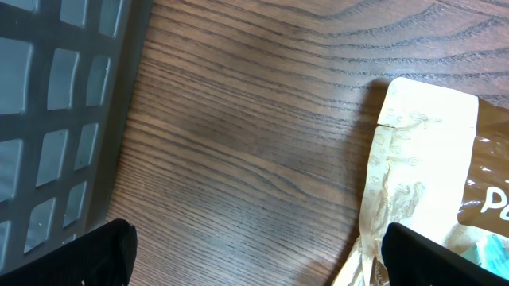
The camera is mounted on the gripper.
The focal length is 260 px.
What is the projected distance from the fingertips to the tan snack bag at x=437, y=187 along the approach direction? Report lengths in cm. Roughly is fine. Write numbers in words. three centimetres
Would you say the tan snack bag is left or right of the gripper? right
